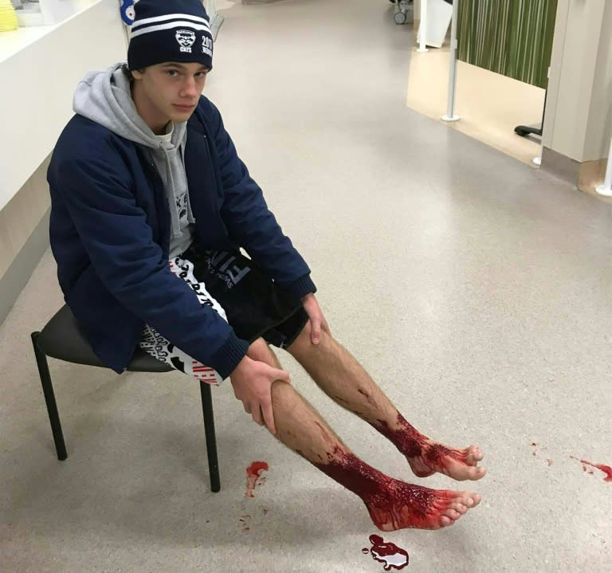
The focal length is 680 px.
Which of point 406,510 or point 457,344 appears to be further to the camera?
point 457,344

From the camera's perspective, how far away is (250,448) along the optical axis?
5.41 ft

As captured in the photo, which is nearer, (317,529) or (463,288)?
(317,529)

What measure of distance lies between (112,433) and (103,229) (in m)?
0.72

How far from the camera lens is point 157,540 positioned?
1.41m

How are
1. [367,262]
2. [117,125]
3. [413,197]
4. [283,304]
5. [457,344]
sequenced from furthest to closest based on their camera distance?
[413,197]
[367,262]
[457,344]
[283,304]
[117,125]

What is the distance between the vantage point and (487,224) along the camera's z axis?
2717mm

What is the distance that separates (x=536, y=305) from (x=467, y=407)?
579 millimetres

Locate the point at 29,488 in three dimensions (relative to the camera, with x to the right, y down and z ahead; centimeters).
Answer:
(-63, 46, 156)

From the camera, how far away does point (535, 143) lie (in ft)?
11.7

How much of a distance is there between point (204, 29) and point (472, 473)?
0.98m

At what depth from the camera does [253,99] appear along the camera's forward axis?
15.4 ft

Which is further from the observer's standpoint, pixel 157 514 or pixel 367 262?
pixel 367 262

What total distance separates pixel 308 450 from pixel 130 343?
15.8 inches

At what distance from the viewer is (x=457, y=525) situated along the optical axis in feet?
4.65

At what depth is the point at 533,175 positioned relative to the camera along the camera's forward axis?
3.16 m

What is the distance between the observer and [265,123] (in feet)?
13.7

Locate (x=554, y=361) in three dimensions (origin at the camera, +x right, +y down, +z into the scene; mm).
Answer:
(691, 209, 1892)

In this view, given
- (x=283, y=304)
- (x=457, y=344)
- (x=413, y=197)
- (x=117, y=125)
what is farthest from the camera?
(x=413, y=197)

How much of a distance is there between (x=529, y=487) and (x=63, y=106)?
1.94 metres

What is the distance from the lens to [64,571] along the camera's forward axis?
53.1 inches

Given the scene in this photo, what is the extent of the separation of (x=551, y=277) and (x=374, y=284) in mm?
596

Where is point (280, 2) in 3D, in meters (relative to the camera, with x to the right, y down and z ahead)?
(-0.37, -4.05, 9.69)
